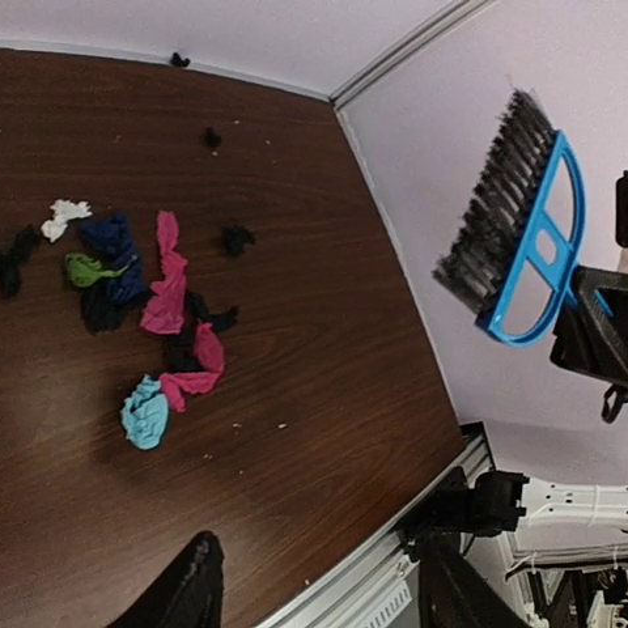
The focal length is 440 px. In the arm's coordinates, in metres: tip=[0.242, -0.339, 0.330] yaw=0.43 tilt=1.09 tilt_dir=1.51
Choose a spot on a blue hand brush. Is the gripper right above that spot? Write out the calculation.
Blue hand brush: pixel (506, 216)
Where the gripper would land: (66, 517)
Gap right in the image ≈ 0.068 m
Gap up in the image ≈ 0.120 m
Image right, in the arm's axes = (cos(yaw), sin(yaw)) = (cos(0.43), sin(0.43)) = (0.909, 0.417)
Image up, in the arm's axes = (-sin(yaw), cos(yaw)) = (-0.417, 0.909)
Move = gap right * image right + gap up * image up = 0.068 * (0.909, 0.417) + 0.120 * (-0.417, 0.909) = (0.012, 0.137) m
New position = tip + move = (0.242, -0.339) + (0.012, 0.137) = (0.254, -0.202) m
Length of the move = sqrt(0.012^2 + 0.137^2) = 0.138 m
Lined up (within 0.02 m)? 0.138 >= 0.02, so no
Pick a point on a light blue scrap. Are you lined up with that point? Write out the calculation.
Light blue scrap: pixel (145, 406)
Where the gripper would land: (66, 517)
Gap right in the image ≈ 0.054 m
Gap up in the image ≈ 0.110 m
Image right, in the arm's axes = (cos(yaw), sin(yaw)) = (cos(0.43), sin(0.43)) = (0.909, 0.417)
Image up, in the arm's axes = (-sin(yaw), cos(yaw)) = (-0.417, 0.909)
Move = gap right * image right + gap up * image up = 0.054 * (0.909, 0.417) + 0.110 * (-0.417, 0.909) = (0.003, 0.123) m
New position = tip + move = (0.242, -0.339) + (0.003, 0.123) = (0.245, -0.216) m
Length of the move = sqrt(0.003^2 + 0.123^2) = 0.123 m
Lined up (within 0.02 m)? 0.123 >= 0.02, so no
